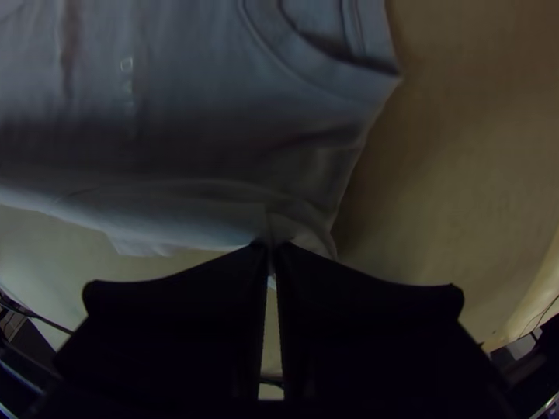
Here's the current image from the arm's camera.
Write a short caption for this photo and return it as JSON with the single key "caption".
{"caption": "A dark gripper reaches the edge of a bluish-grey garment on a tan surface"}
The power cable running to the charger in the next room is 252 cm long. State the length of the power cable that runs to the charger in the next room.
The power cable is 252 cm long.
Compute the depth of the spot at pixel (70,281) in camera coordinates.
Depth: 23.7 centimetres.
How far away from the viewer does the shirt at (196,116) sit?
Roughly 15.3 centimetres from the viewpoint.
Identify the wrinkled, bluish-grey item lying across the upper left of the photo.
It looks like a piece of clothing, probably a shirt.
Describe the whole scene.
A dim, close view from above shows a bluish-grey garment spread on a plain tan surface. Two dark gripper fingers reach in from the bottom and meet near the garment's edge. Some dark clutter and cables show in the lower corners.
